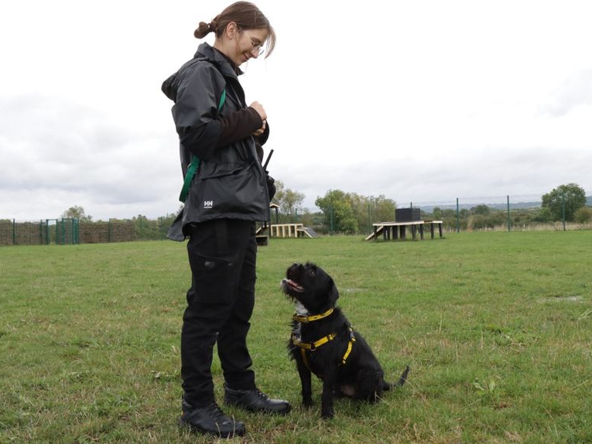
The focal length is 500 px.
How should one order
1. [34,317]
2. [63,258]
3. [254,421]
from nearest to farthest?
[254,421] < [34,317] < [63,258]

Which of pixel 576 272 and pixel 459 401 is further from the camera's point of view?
pixel 576 272

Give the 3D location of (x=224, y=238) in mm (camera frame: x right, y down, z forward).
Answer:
(-373, 87, 2605)

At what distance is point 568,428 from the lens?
106 inches

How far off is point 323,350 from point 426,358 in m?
1.49

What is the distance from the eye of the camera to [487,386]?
333 cm

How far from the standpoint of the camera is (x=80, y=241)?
126 ft

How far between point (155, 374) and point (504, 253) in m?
11.6

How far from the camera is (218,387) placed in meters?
3.52

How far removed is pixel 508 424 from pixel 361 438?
839mm

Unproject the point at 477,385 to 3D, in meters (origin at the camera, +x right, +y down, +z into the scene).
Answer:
(1.20, 1.08, 3.31)

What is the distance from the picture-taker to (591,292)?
268 inches

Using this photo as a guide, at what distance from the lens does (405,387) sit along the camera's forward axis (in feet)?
11.2

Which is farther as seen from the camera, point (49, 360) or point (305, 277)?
point (49, 360)

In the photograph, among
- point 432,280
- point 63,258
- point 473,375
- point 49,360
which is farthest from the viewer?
point 63,258

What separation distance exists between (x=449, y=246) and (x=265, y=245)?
29.0ft

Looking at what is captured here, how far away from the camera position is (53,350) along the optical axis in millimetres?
4519

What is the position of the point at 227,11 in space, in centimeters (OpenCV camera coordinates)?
(-38, -116, 273)

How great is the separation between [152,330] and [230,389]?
241cm

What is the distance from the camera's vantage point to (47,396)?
3.33 meters

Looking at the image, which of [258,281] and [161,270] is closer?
[258,281]

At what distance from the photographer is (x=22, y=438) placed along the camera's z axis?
2677 mm

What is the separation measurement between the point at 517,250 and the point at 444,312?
31.1 feet
